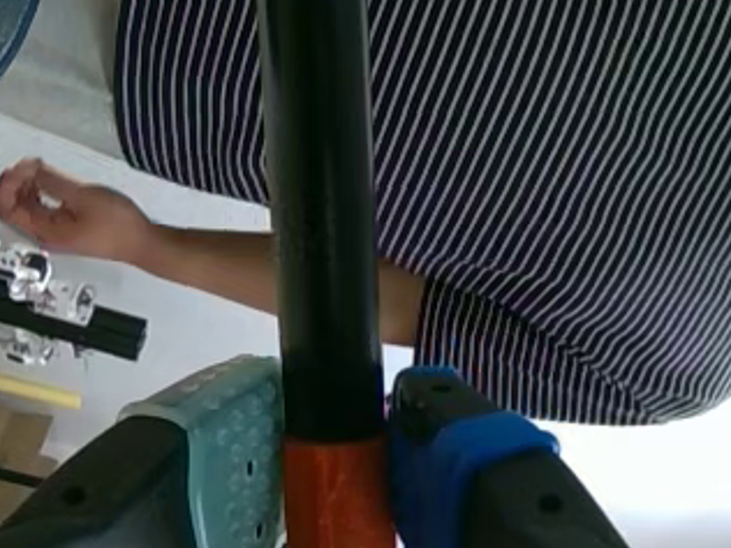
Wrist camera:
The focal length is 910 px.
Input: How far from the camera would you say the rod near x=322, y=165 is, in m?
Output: 0.108 m
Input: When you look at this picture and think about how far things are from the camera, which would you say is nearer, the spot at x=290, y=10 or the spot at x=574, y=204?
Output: The spot at x=290, y=10
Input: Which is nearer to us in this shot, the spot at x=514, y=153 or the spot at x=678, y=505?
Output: The spot at x=514, y=153
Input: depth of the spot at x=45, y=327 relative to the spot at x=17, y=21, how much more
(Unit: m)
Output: 1.182 m
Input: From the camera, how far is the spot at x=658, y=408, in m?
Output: 0.710 m
